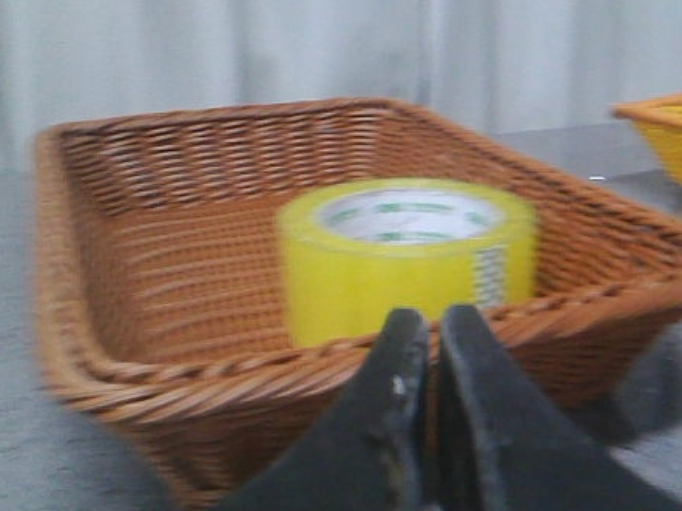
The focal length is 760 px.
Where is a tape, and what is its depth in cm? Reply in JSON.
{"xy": [371, 249], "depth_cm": 28.5}
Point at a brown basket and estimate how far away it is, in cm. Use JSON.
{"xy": [165, 343], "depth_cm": 32.5}
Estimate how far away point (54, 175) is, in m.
0.367
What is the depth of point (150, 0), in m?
0.587
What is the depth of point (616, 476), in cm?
6.7
